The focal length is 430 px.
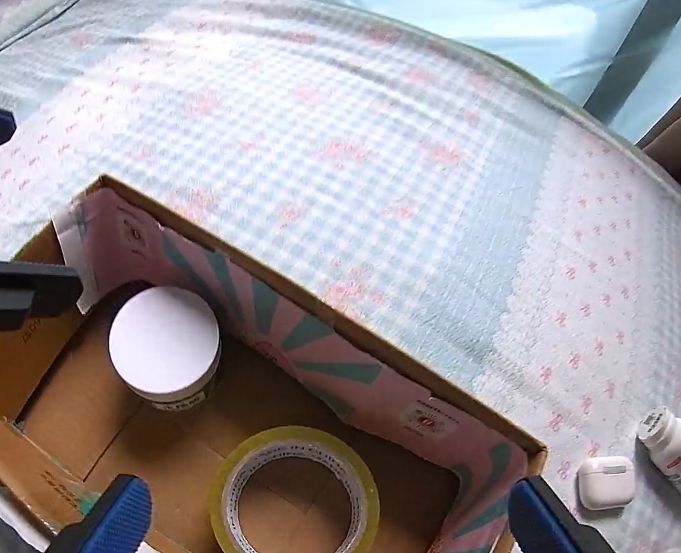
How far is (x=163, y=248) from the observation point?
0.24 m

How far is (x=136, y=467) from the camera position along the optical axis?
22.6cm

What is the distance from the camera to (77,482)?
0.656ft

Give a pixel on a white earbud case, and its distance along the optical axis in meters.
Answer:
[605,482], 0.253 meters

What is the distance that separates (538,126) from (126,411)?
22.20 inches

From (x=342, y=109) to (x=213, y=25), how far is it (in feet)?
0.96

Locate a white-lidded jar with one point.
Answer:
[164,348]

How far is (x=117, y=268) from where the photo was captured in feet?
0.91

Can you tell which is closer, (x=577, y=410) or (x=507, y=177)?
(x=577, y=410)

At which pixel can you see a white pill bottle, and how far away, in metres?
(679, 455), 0.253 metres

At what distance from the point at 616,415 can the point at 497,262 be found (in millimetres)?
177

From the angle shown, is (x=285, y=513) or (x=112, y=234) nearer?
(x=285, y=513)

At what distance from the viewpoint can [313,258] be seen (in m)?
0.34

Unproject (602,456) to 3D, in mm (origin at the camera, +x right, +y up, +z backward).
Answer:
(224, -139, -281)

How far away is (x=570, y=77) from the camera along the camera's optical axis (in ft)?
2.48

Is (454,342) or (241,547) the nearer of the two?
(241,547)

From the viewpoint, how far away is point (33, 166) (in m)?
0.36

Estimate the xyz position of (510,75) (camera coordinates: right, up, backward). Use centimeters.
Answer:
(25.4, 31.7, -55.6)

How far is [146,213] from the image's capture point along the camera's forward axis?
0.767 feet

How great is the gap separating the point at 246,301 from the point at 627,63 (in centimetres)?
90.5
